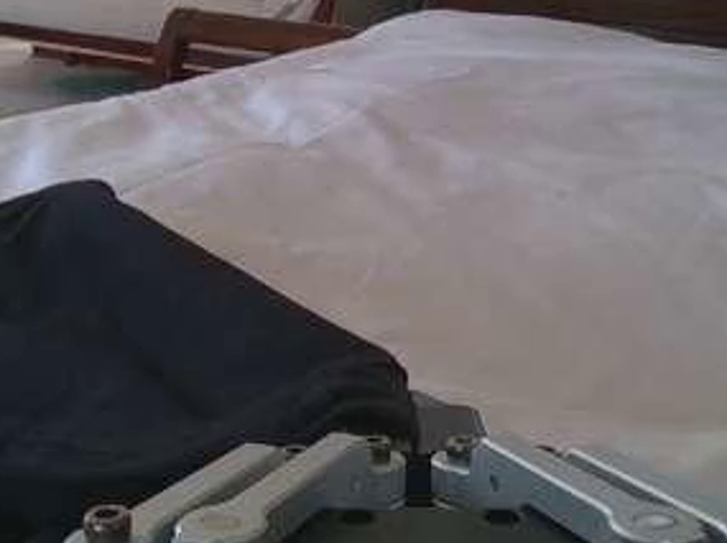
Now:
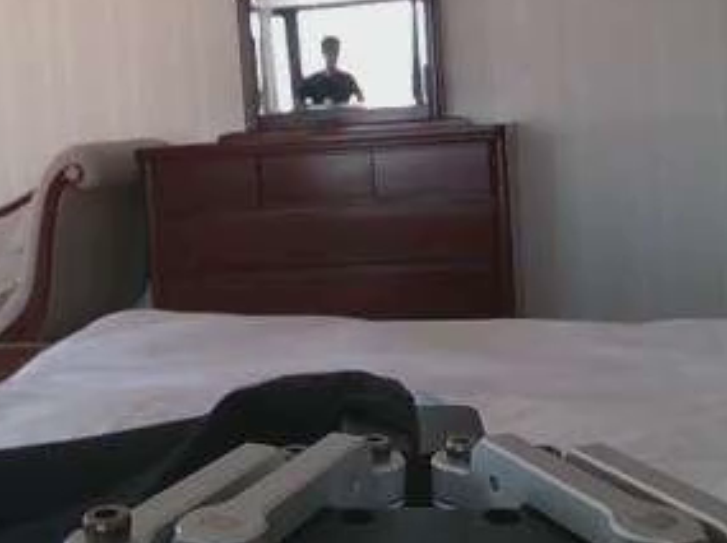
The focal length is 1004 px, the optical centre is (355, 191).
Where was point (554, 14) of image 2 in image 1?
out of view
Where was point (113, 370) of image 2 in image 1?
[453, 40]
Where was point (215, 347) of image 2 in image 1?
[545, 37]
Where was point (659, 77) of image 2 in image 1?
out of view
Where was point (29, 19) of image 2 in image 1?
out of view
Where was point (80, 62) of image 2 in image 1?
out of view
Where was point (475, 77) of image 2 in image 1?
out of view
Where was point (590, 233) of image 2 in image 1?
out of view
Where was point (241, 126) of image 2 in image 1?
out of view
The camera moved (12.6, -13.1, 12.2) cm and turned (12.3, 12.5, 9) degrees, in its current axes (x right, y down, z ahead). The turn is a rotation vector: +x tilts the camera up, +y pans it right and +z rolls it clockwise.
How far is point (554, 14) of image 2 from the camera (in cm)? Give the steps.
Match in image 1: out of view, so can't triangulate
Estimated depth ≈ 334.9 cm
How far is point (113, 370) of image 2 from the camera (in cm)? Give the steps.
Match in image 1: (453, 40)
Lens distortion: small
Corrected for the turn = (453, 40) rotated by (-12.3, -12.5, -9) degrees = (225, 260)
Parallax in x = 225 - 113 = 112 px
Pixels from centre = 225 - 355 = -130 px
Depth = (focal length * move right - pixels from centre * move ahead) / parallax = (1004 * 12.6 - (-130) * 12.2) / 112 = (12650.4 - (-1586)) / 112 = 14236.4 / 112 = 127.1 cm
